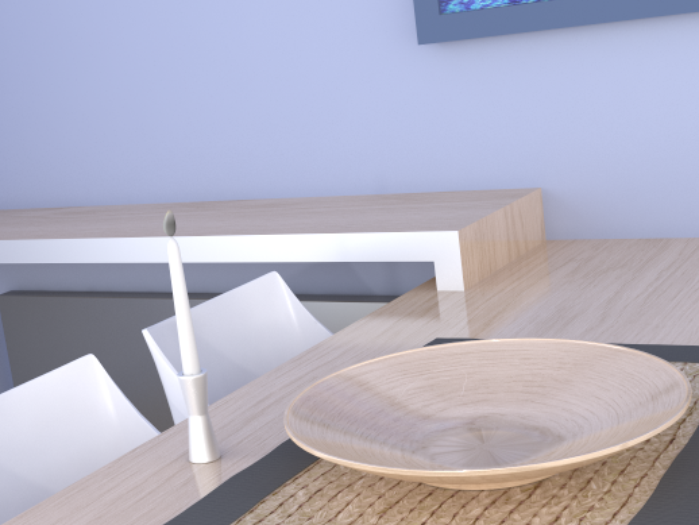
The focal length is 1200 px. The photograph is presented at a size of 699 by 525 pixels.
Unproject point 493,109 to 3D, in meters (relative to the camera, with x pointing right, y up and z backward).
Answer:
(0.33, 0.35, -2.78)

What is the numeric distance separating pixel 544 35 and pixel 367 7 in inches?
17.4

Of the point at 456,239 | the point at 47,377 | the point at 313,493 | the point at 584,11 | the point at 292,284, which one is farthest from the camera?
the point at 292,284

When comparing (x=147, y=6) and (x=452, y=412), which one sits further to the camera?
(x=147, y=6)

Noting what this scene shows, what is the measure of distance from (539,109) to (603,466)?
141 cm

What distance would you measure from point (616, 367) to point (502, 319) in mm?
562

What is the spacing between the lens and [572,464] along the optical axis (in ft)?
4.23

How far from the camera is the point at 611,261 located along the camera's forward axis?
98.7 inches

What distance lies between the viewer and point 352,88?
2.94 meters

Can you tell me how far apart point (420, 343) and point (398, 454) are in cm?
57

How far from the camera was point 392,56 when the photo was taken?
2.87 metres

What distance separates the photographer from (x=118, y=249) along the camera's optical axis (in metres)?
2.83

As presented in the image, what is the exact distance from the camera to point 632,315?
2.09m

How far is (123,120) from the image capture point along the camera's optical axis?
3.31m

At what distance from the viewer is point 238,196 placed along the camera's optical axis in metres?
3.19

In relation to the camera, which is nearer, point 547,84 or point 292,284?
point 547,84

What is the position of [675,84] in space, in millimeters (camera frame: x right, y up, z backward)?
(678, 373, -2574)

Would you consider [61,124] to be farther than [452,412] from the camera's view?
Yes

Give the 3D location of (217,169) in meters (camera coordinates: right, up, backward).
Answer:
(-0.35, 0.25, -3.20)

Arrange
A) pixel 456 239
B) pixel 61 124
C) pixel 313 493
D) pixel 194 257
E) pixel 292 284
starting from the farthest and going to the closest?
pixel 61 124
pixel 292 284
pixel 194 257
pixel 456 239
pixel 313 493

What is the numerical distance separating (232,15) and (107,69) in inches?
18.0

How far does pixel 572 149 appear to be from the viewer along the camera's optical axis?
271 cm

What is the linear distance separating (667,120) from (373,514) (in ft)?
4.90
